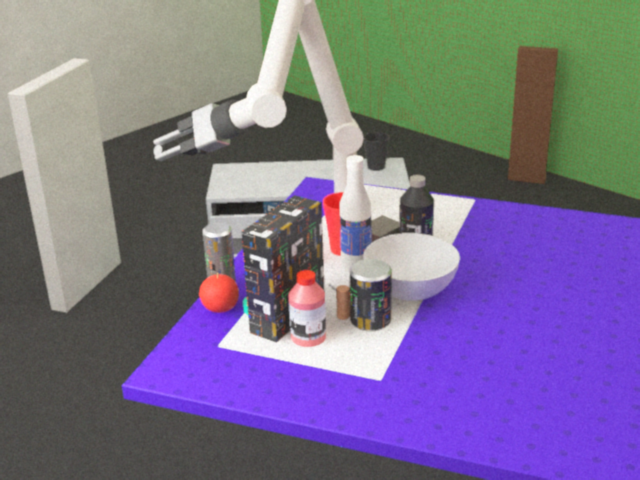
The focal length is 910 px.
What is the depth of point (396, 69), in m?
4.67
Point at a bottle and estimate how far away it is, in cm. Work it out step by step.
Location: (416, 208)
Edges: (415, 233), (417, 175)
Size in pixels = √((417 − 415)² + (233 − 175)²) = 58 px
True size ≈ 11.6 cm
Distance = focal length × true size / size in pixels = 910 × 11.6 / 58 = 182.0 cm
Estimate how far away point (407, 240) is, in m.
1.76
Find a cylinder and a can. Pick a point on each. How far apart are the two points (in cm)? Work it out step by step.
Cylinder: at (343, 302), depth ≈ 161.6 cm
Can: at (370, 294), depth ≈ 155.7 cm
Offset in the image plane ≈ 4.8 cm
Depth offset = 161.6 − 155.7 = 5.9 cm
Total distance = √(offset in the image plane² + depth offset²) = √(4.8² + 5.9²) = 7.6 cm
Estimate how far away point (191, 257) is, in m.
3.63
